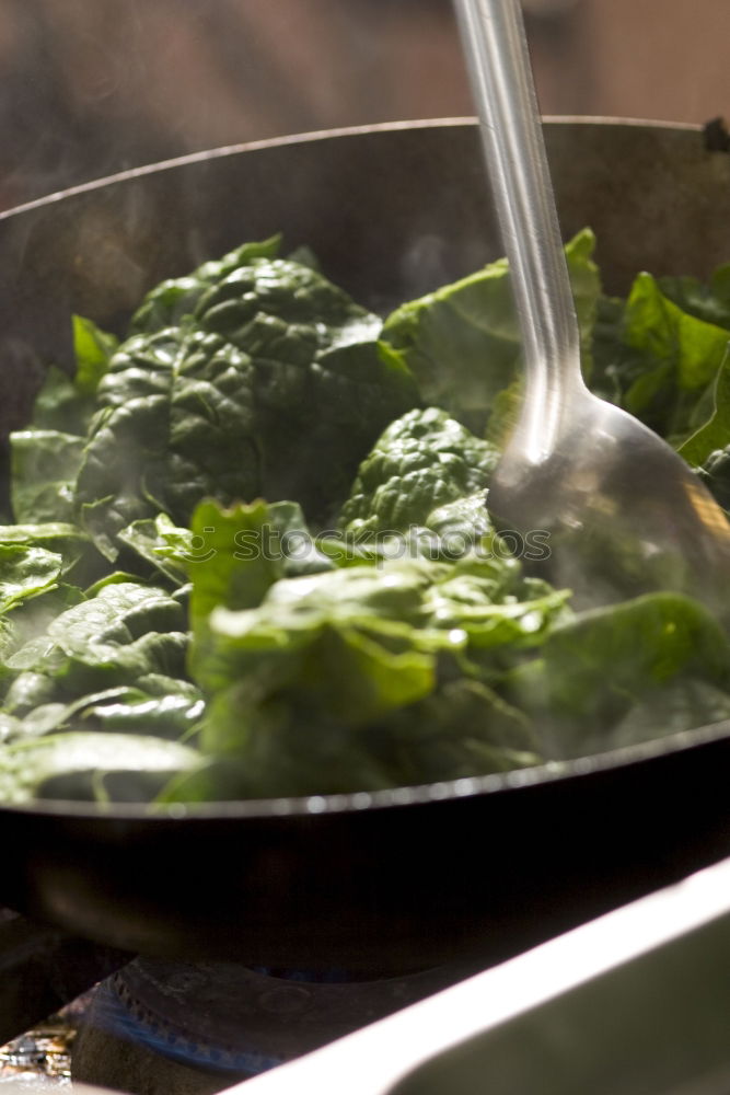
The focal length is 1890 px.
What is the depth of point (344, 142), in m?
0.517
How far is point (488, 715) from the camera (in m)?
0.335
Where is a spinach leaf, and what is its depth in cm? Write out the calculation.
Pixel: (240, 402)
Opposite edges: (76, 494), (378, 333)
Apparent span = sqrt((378 - 76)**2 + (494 - 333)**2) = 342 px
Physical span ~ 8.5 cm
Distance = focal length * physical span / apparent span = 1890 * 8.5 / 342 = 47.0 cm
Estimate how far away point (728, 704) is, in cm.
34.8
